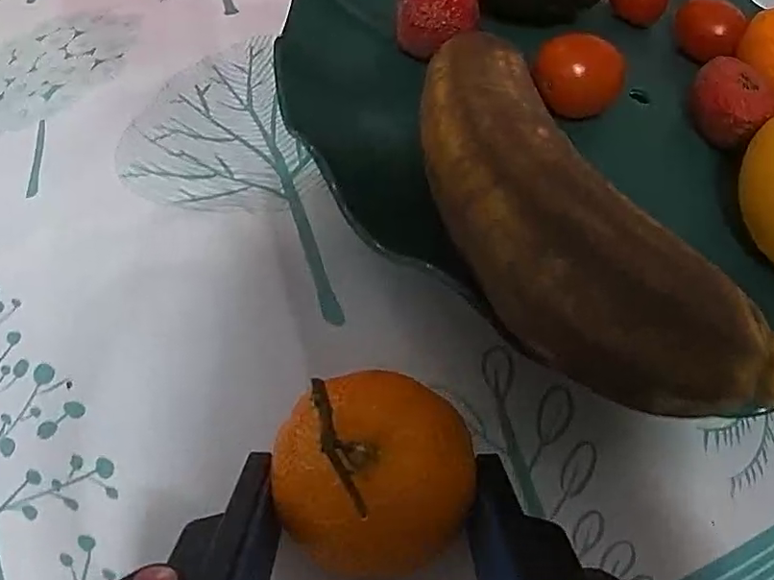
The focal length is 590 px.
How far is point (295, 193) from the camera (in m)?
0.170
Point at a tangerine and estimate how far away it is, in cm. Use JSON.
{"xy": [374, 472], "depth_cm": 9.6}
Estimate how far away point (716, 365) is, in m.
0.082
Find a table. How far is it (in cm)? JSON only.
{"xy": [4, 211], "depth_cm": 16.8}
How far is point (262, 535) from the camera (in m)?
0.096
